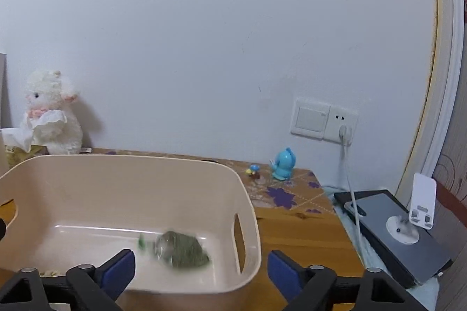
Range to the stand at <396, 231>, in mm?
465 mm.
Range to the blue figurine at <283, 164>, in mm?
538 mm.
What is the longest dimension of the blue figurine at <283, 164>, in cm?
7.5 cm.
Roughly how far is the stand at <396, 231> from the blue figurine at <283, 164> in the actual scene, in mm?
310 mm.
